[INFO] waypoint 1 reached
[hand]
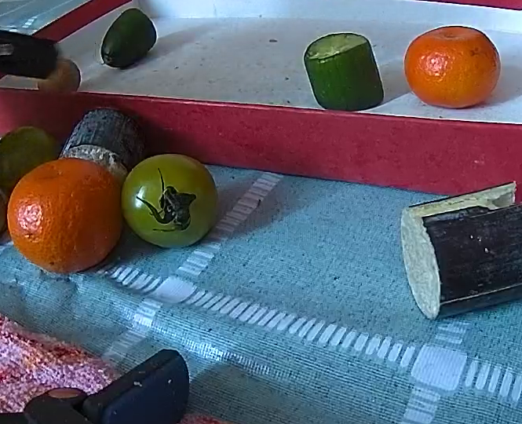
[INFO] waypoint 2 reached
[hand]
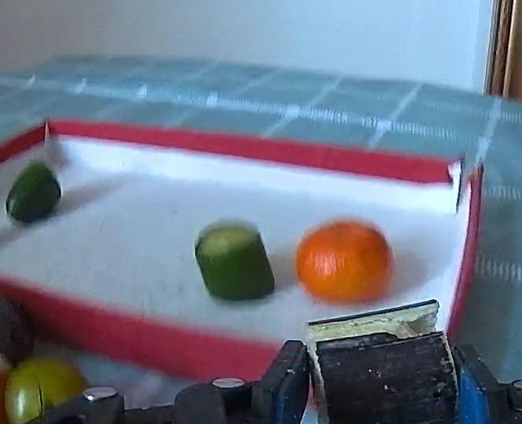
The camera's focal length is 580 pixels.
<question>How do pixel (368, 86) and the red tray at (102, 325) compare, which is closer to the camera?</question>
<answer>red tray at (102, 325)</answer>
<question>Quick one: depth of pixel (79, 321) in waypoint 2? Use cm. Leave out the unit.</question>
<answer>23</answer>
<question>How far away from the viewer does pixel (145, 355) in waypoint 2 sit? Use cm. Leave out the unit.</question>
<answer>22</answer>
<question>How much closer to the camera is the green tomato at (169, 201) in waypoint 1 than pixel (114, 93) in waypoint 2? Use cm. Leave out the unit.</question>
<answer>43</answer>
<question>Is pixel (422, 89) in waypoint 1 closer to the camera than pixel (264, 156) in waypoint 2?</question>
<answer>yep</answer>
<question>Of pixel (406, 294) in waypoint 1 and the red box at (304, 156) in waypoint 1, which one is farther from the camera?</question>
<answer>red box at (304, 156) in waypoint 1</answer>
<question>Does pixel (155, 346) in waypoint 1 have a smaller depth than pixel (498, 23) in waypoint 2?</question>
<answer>yep</answer>
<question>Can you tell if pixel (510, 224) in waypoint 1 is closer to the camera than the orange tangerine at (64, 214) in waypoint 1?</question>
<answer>yep</answer>
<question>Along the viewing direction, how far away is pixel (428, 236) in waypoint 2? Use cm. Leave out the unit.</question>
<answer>32</answer>
